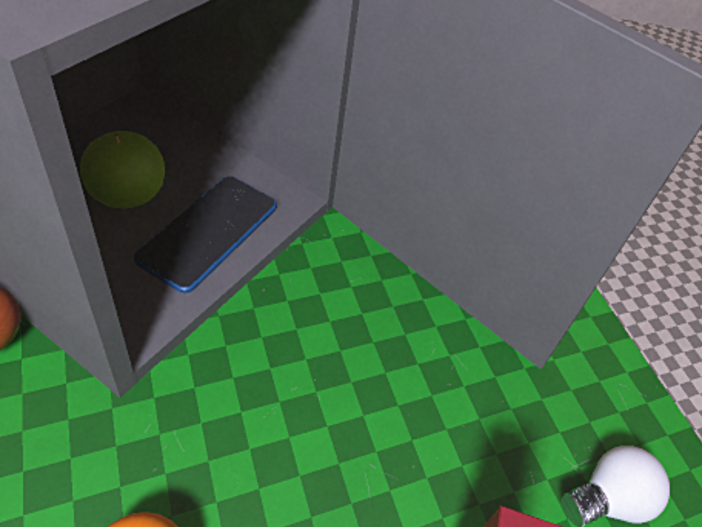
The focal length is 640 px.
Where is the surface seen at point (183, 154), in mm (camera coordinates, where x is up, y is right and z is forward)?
(120, -182, 709)

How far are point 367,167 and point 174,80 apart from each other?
0.263m

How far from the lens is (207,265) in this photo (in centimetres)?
61.3

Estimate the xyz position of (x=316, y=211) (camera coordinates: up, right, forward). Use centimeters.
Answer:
(5.6, -3.6, 68.0)

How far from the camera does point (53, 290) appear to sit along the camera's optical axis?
18.89 inches

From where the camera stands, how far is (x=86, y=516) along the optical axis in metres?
0.498

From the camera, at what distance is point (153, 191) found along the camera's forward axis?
63.3cm

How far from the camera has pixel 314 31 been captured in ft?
1.795

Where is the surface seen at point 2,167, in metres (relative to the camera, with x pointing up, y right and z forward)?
(0.057, -0.203, 0.385)

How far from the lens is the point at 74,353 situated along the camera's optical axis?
0.557 meters

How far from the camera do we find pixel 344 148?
0.631m

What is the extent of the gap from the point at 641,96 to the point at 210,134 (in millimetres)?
489

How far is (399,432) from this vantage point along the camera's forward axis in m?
0.560

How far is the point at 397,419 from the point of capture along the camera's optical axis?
56.7 centimetres
